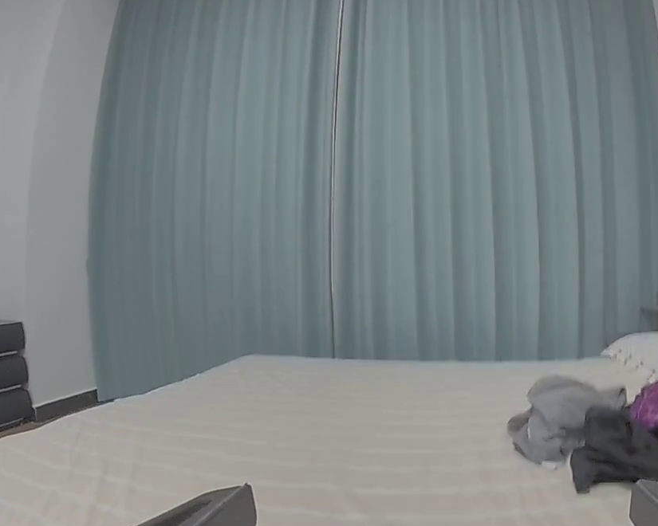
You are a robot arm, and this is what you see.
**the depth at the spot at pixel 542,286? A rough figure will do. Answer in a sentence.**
Measured from the camera, the spot at pixel 542,286 is 68 inches away.

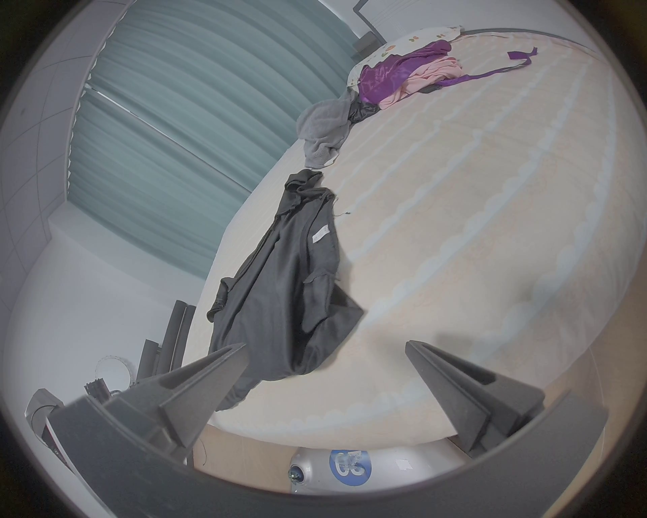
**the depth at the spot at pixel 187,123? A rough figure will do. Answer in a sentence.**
Measured from the camera, the spot at pixel 187,123 is 40 inches away.

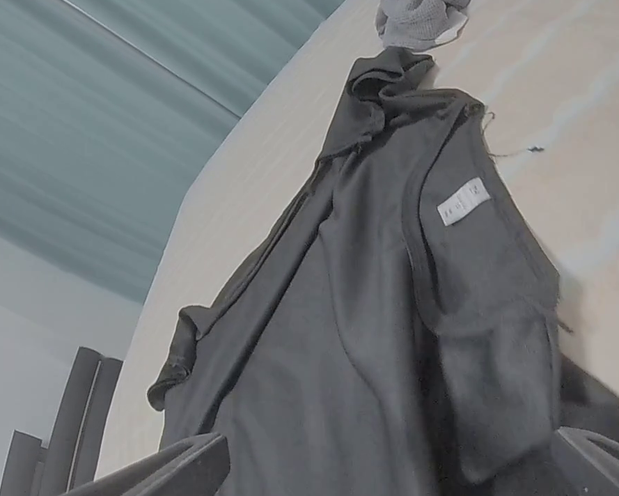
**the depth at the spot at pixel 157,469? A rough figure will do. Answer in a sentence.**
Measured from the camera, the spot at pixel 157,469 is 3 inches away.

